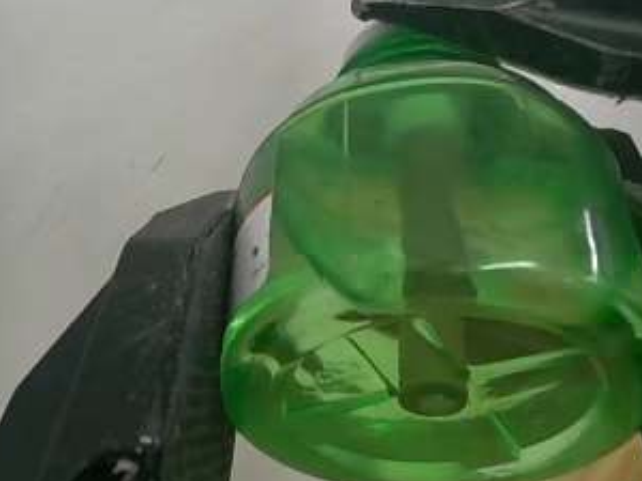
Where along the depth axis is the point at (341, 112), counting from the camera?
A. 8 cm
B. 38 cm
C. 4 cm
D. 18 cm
A.
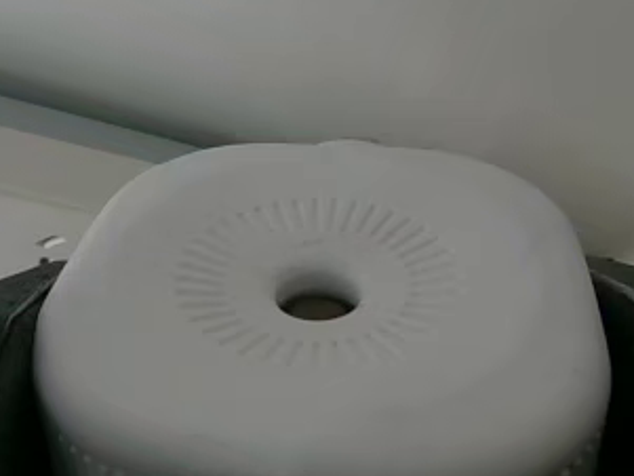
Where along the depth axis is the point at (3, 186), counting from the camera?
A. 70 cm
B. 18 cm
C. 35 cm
B.
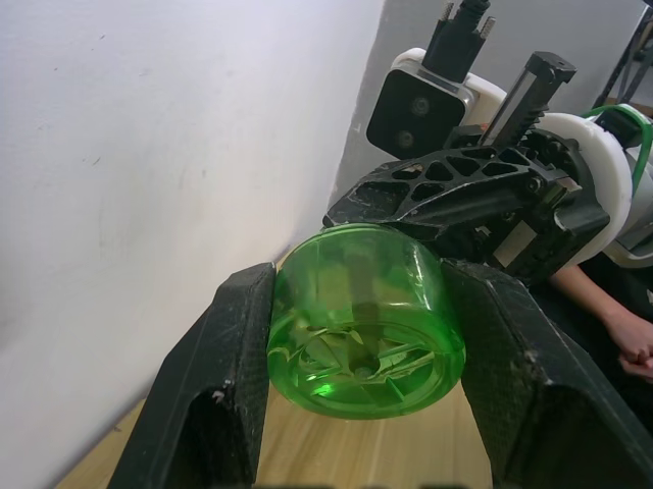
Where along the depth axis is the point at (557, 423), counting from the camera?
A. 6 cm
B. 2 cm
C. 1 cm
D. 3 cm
A.
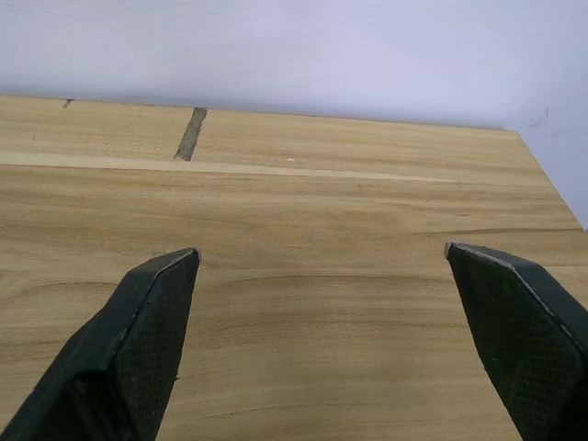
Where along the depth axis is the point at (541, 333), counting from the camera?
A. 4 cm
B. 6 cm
B.
